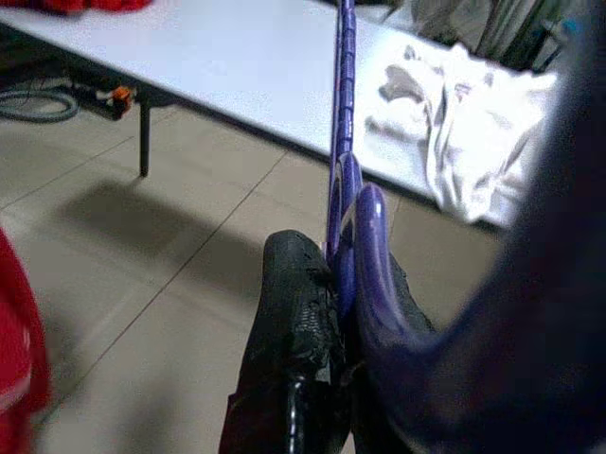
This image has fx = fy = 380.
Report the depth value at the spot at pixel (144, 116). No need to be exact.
approximately 1.19 m

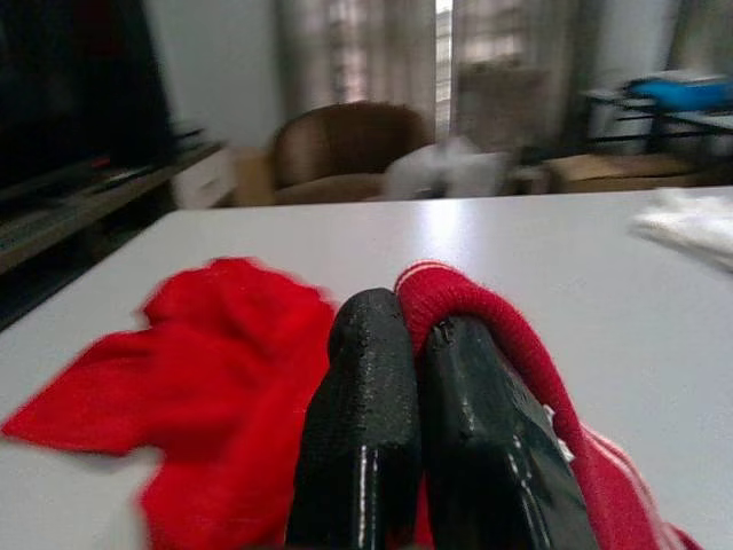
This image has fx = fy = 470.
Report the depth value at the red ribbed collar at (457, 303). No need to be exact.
approximately 0.08 m

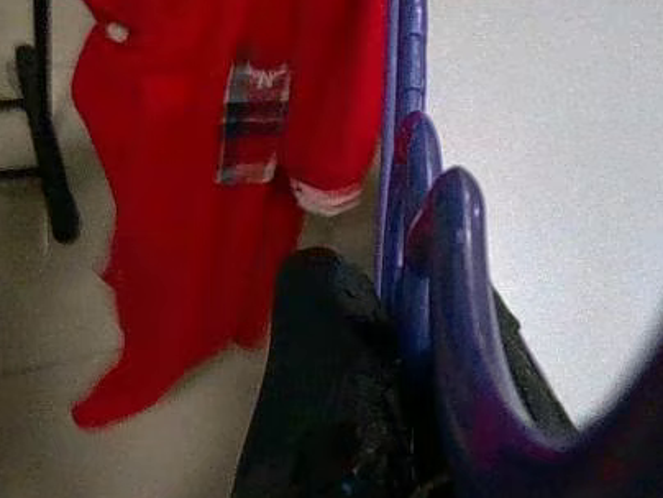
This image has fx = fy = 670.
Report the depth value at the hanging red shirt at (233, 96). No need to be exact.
approximately 0.40 m

